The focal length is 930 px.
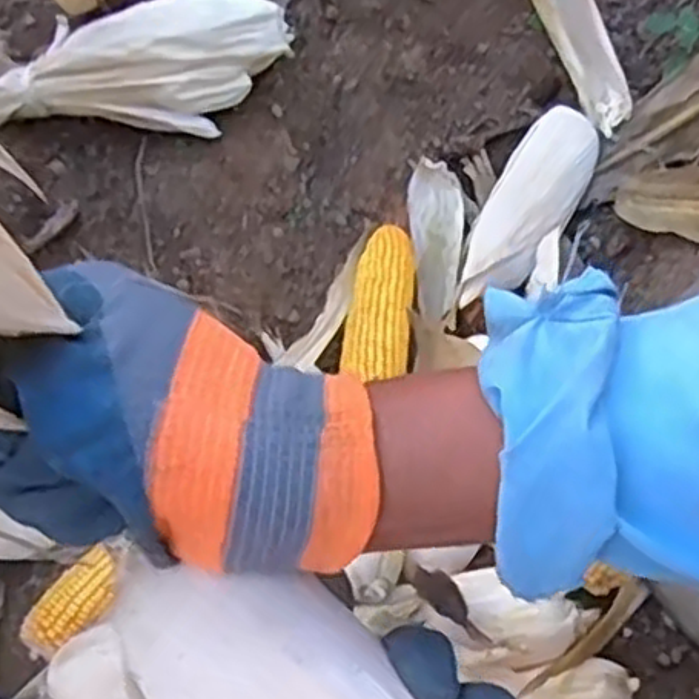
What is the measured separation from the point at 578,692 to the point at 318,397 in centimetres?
45.3

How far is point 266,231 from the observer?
79.9 cm

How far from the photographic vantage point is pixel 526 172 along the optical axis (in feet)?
2.632

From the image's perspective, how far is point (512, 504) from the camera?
0.254 meters

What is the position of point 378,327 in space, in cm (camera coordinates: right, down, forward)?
(2.4, -1.7, 75.0)

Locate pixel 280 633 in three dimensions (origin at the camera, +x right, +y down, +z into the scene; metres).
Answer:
(-0.020, 0.084, 0.276)

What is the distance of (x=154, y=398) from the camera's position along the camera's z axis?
24.3 cm

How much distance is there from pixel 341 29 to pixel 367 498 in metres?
0.691

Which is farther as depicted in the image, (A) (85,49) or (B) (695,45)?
(B) (695,45)

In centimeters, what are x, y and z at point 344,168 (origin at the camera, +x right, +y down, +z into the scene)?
(-0.3, -16.3, 83.7)

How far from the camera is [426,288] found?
32.37 inches

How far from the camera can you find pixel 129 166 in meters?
0.814

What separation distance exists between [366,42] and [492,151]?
15.4 centimetres

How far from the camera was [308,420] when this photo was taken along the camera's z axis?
0.257 m

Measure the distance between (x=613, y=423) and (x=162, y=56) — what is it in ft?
1.909

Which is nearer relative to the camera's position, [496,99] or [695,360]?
[695,360]

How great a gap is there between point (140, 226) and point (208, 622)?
575 mm

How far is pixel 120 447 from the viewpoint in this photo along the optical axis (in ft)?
0.800

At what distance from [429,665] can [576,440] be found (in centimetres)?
9.6

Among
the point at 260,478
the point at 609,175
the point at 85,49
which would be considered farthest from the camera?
the point at 609,175

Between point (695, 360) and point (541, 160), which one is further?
point (541, 160)

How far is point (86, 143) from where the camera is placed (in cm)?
82.0

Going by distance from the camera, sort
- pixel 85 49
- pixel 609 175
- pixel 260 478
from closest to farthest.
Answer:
1. pixel 260 478
2. pixel 85 49
3. pixel 609 175
